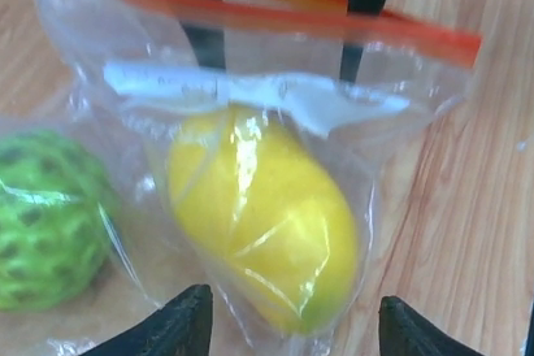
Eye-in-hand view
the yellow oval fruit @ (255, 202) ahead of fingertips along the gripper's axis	56 mm.
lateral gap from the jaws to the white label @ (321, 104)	Right by 9 mm.
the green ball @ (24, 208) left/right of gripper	Left.
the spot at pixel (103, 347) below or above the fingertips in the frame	Below.
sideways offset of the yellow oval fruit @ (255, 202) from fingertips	Left by 16 mm.
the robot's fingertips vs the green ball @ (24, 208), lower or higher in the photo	Lower.
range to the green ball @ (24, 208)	192 mm.
